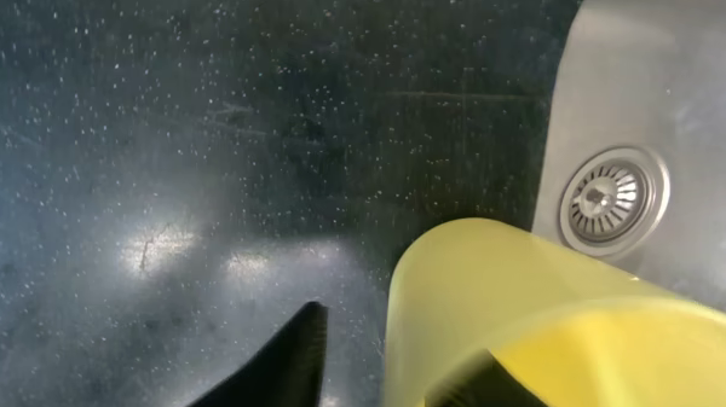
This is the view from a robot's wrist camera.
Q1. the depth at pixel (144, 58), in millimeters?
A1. It's about 113 mm away.

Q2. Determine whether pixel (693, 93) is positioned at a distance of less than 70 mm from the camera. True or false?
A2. false

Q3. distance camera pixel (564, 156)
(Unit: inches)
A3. The camera is 6.0 in from pixel (564, 156).

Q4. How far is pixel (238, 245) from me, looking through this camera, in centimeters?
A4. Approximately 13.3 cm.

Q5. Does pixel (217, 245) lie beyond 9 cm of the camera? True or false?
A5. true

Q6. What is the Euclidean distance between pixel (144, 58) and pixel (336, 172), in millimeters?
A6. That's roughly 67 mm.

